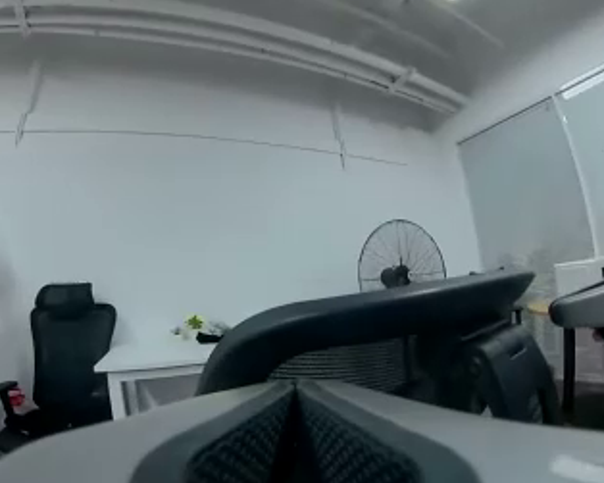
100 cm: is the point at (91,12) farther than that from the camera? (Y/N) Y
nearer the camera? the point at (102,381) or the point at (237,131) The point at (102,381)
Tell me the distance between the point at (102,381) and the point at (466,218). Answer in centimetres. 344 cm
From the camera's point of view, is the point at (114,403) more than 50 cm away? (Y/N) Y
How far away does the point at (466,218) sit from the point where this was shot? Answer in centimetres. 289 cm
